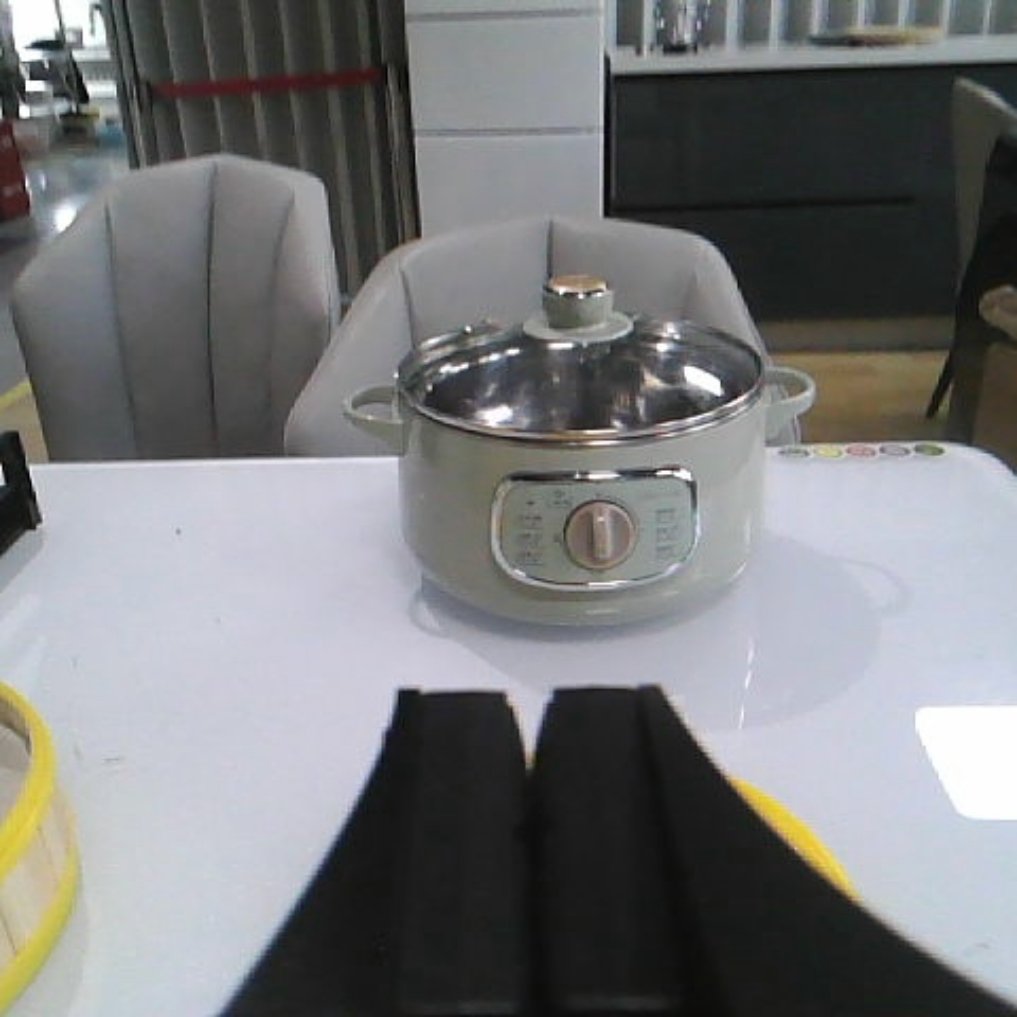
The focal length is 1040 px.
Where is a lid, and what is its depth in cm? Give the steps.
Location: (579, 376)
Edge pixels: (403, 360), (761, 360)
Apparent size = 761 - 403 = 358 px
True size ≈ 23.7 cm
Distance = focal length * true size / apparent size = 1040 * 23.7 / 358 = 68.8 cm
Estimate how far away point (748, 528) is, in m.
0.656
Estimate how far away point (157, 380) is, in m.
1.555
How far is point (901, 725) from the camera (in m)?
0.567
